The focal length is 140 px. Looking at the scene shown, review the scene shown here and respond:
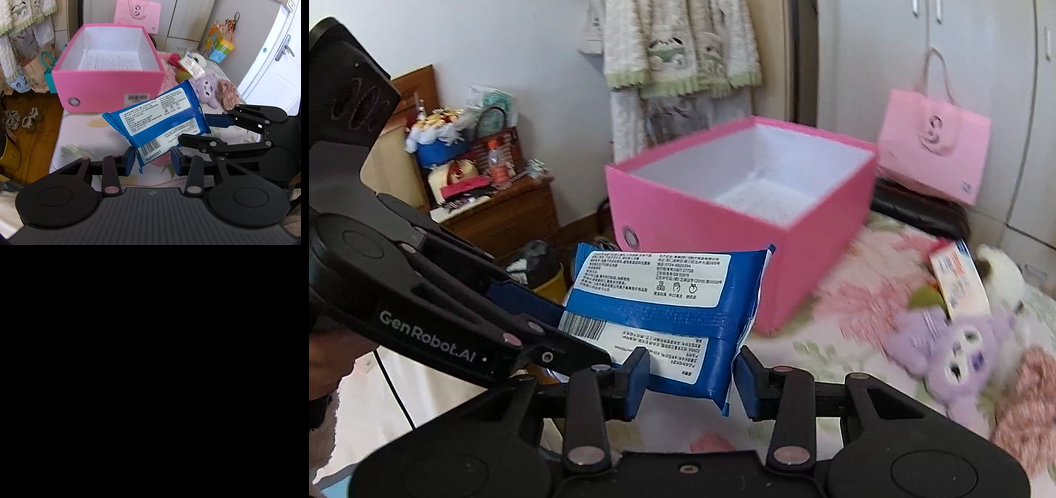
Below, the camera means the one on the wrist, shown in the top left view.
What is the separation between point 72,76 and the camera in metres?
0.196

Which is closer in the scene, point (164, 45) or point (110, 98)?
point (110, 98)

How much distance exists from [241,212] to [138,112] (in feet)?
0.453

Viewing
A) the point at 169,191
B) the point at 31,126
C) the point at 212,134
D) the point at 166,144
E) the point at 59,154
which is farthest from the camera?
the point at 31,126

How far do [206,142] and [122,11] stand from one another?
3.174 feet

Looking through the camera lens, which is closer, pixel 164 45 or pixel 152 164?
pixel 152 164

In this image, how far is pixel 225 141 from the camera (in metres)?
0.303

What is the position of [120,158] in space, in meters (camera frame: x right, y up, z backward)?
(-0.025, -0.034, -0.106)

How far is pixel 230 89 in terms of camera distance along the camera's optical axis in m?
0.381

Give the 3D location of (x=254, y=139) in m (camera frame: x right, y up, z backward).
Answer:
(0.307, -0.070, -0.331)

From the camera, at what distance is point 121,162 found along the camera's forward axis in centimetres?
10.5

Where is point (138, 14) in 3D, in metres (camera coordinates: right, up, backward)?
(-0.089, 0.688, -0.760)

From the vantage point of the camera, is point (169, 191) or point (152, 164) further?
point (152, 164)

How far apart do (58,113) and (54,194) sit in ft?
3.880

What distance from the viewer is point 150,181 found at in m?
0.219

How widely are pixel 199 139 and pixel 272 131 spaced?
9.6 centimetres

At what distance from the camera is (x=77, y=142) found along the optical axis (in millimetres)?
234

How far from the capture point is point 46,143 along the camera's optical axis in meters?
0.807

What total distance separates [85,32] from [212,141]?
46.5 centimetres

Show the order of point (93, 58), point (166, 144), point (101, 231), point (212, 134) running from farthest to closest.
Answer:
point (93, 58), point (212, 134), point (166, 144), point (101, 231)

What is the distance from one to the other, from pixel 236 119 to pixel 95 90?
23.2cm

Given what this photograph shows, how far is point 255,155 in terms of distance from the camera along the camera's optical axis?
108 millimetres

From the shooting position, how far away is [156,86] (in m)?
0.254
